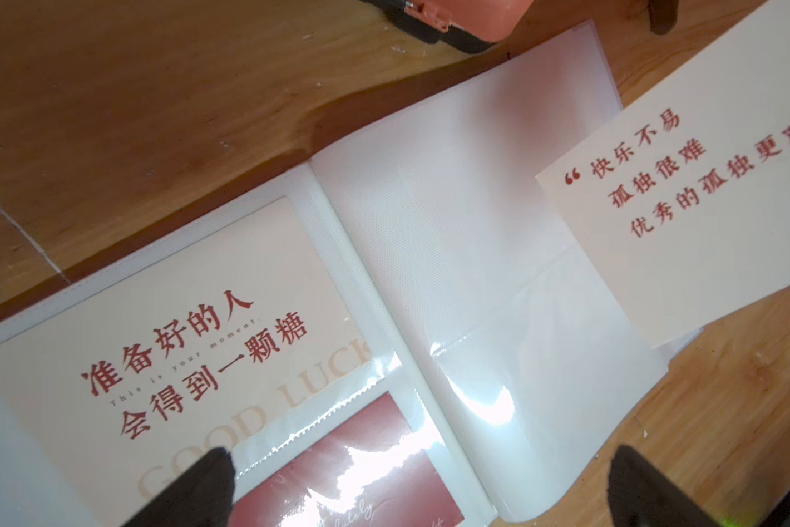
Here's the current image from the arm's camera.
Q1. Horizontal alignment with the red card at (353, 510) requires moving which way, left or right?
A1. left

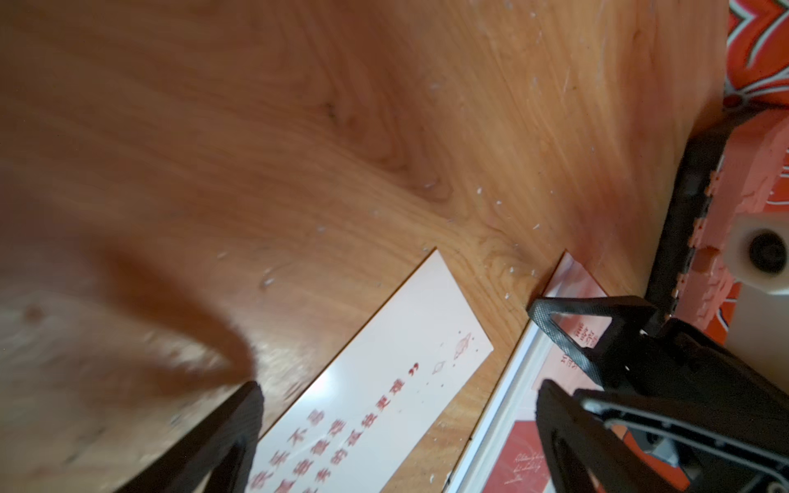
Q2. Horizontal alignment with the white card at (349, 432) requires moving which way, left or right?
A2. left

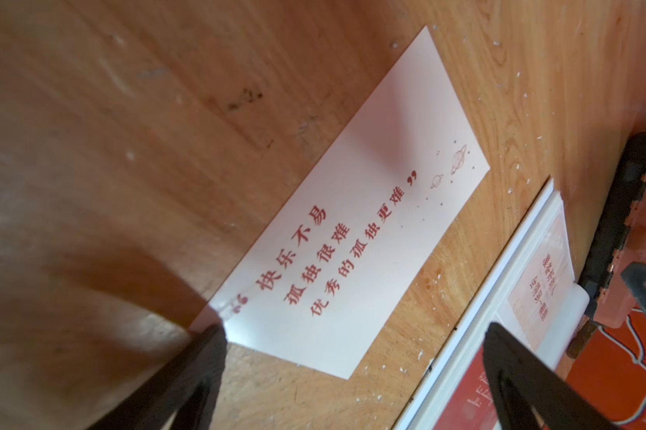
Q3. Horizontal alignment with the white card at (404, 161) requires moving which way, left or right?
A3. right

